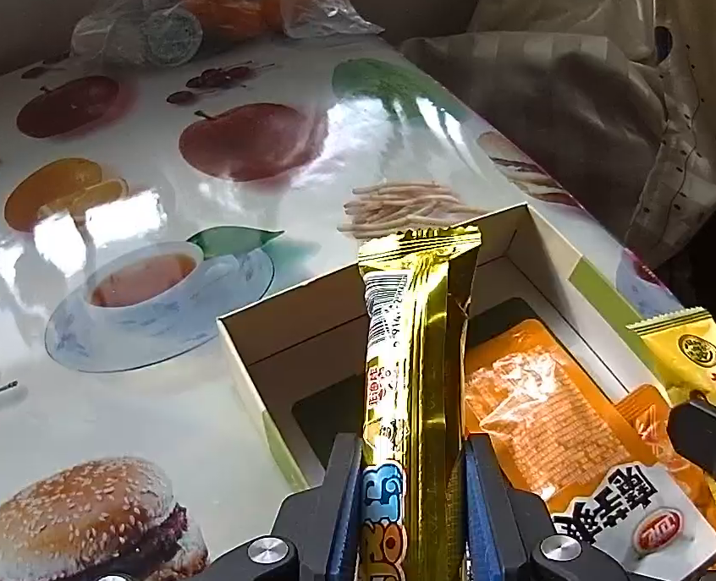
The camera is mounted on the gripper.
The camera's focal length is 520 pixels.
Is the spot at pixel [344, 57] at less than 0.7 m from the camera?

Yes.

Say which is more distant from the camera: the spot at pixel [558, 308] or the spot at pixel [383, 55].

The spot at pixel [383, 55] is further away.

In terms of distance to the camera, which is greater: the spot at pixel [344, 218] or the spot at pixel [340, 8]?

The spot at pixel [340, 8].

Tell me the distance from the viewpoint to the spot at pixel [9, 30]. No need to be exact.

The camera is 0.36 m from the spot at pixel [9, 30].

